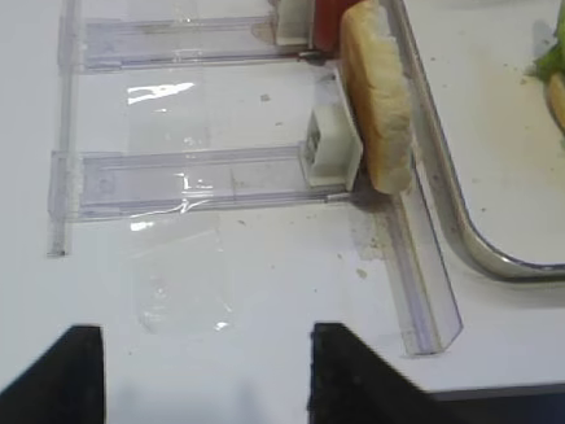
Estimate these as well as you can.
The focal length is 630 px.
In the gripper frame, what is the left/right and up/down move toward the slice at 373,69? right by 0.070 m, up by 0.033 m
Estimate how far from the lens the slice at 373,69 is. 0.261 m
